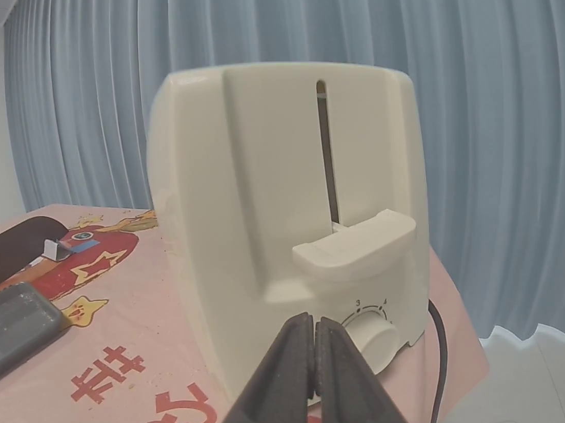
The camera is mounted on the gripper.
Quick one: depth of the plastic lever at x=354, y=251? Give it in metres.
0.096
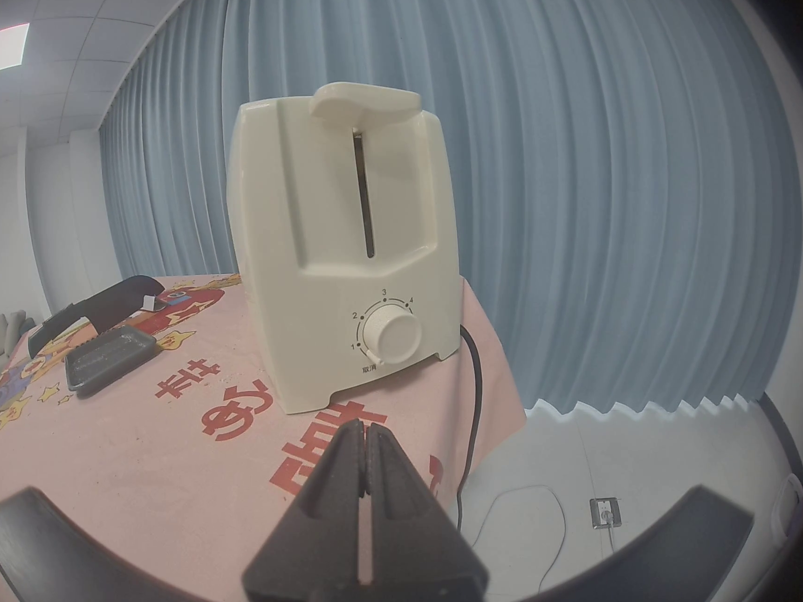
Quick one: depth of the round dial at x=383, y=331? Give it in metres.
0.119
